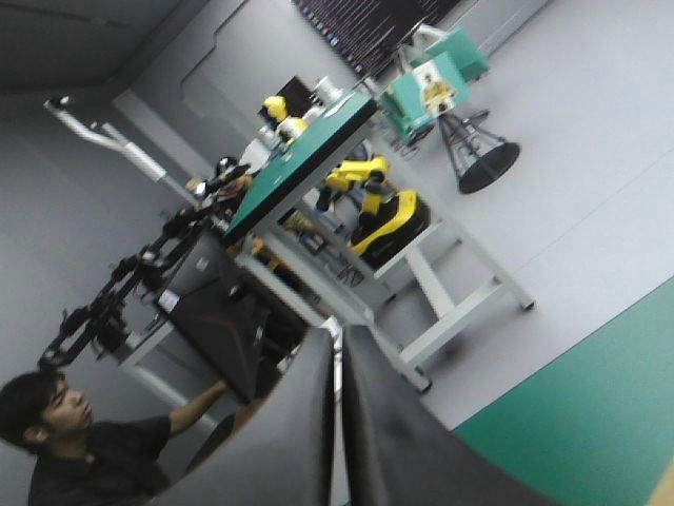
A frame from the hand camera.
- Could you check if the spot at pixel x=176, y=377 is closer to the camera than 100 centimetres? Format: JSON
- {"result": false}
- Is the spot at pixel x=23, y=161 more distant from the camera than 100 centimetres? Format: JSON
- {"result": true}
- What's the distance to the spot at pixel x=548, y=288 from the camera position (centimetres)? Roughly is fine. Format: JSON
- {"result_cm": 161}
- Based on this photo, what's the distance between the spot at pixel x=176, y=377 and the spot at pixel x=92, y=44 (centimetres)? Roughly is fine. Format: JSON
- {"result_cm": 314}
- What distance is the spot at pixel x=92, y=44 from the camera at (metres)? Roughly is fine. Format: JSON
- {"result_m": 4.49}
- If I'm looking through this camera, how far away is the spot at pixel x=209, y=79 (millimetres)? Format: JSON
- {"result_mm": 5657}
